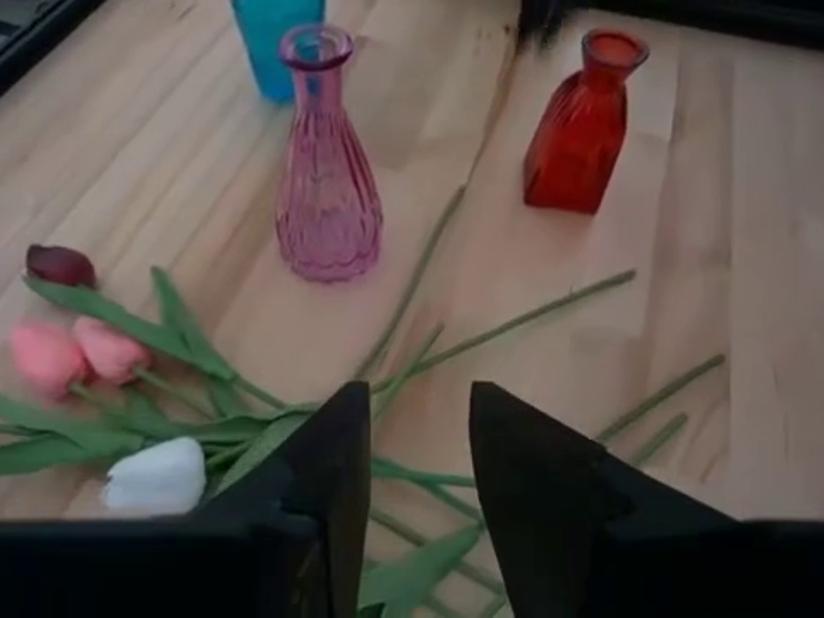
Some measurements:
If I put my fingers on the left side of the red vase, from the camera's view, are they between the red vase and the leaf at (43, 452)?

Yes

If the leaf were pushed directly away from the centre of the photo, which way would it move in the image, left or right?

Left

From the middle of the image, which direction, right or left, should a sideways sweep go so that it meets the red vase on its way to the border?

Right

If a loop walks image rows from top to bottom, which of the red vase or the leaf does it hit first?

The red vase

